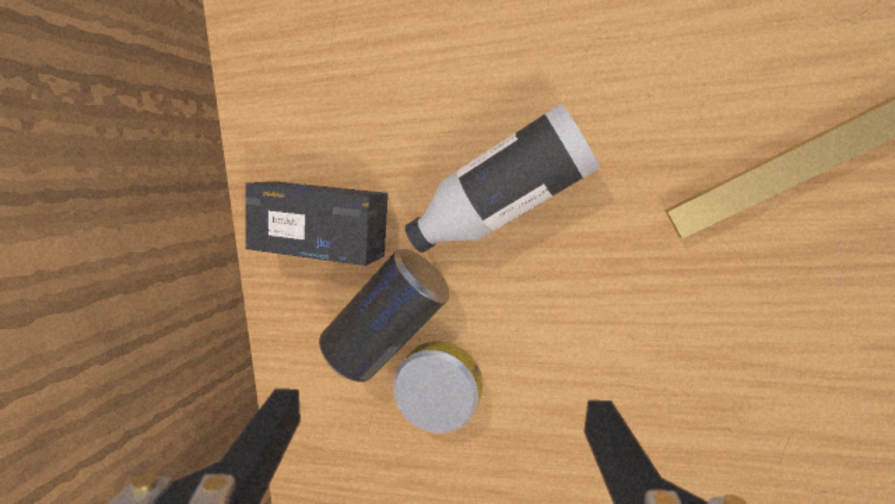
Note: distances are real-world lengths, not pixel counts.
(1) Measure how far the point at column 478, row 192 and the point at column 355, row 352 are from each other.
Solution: 181 mm
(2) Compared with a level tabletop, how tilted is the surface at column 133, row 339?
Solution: 90 deg
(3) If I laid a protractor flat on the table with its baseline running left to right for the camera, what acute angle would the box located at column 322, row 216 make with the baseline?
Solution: 5 deg
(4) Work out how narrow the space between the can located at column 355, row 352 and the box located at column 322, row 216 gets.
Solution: 9 mm
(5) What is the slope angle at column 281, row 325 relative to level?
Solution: 0 deg
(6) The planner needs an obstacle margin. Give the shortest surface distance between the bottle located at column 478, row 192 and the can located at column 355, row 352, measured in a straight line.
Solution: 11 mm
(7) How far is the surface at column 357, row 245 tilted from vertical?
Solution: 90 deg
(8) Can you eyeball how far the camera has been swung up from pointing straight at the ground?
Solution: 17 deg
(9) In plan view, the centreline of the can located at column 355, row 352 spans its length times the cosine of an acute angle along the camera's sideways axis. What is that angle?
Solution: 47 deg
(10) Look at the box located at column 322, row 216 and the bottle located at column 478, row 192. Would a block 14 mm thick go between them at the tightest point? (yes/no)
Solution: yes
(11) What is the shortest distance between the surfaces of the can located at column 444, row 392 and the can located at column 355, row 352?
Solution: 10 mm
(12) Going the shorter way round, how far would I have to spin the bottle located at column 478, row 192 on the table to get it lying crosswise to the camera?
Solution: 32 deg
